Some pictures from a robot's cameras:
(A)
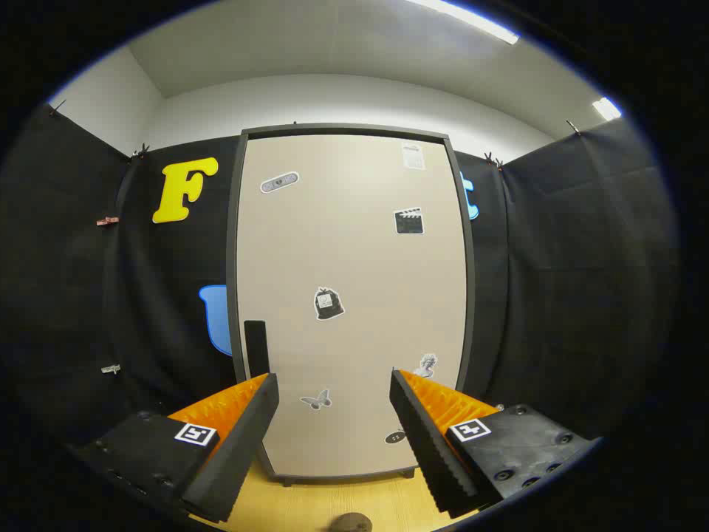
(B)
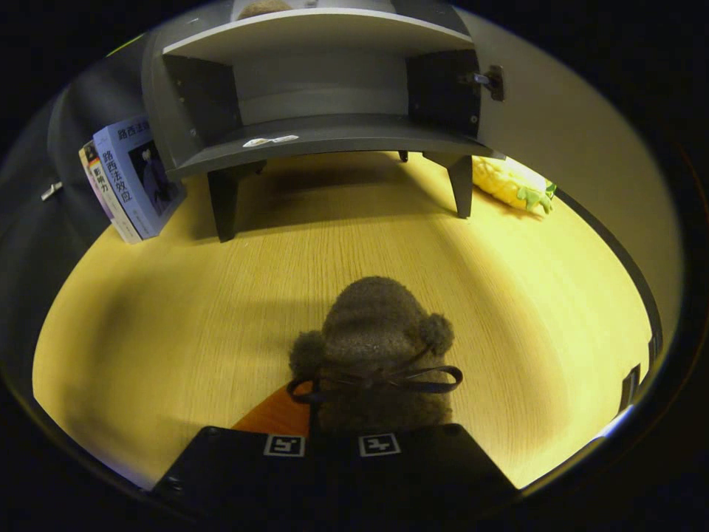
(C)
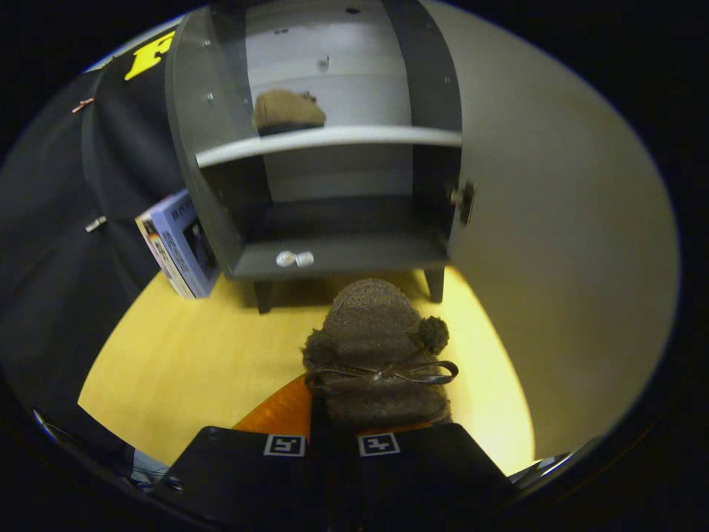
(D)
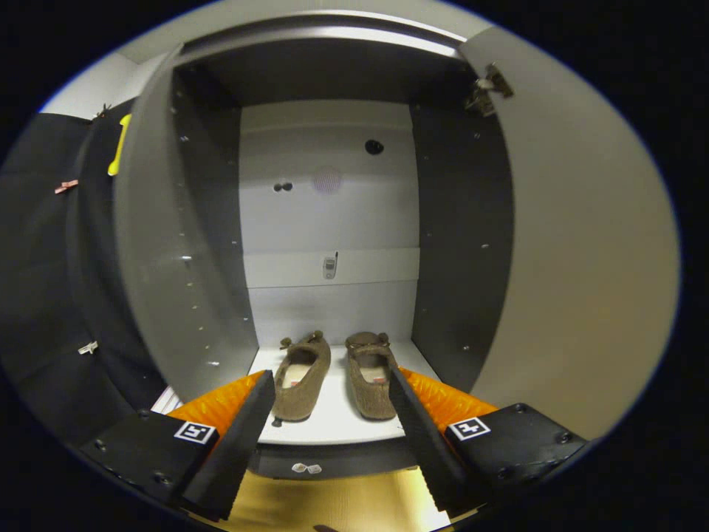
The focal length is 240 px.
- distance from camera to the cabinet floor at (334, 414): 29.0 centimetres
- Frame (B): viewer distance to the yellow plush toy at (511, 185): 31.9 centimetres
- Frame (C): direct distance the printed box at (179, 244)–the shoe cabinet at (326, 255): 29.9 centimetres
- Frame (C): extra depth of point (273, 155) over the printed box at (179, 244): 11.8 centimetres
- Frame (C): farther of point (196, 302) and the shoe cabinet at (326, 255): Point (196, 302)
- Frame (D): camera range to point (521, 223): 19.9 centimetres
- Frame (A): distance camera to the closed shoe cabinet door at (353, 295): 32.4 centimetres
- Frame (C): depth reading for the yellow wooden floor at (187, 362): 32.7 centimetres
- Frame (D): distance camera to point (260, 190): 41.3 centimetres
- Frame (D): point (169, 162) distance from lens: 17.7 centimetres
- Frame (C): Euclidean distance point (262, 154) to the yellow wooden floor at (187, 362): 53.7 centimetres
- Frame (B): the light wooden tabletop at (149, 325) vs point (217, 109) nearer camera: The light wooden tabletop at (149, 325)
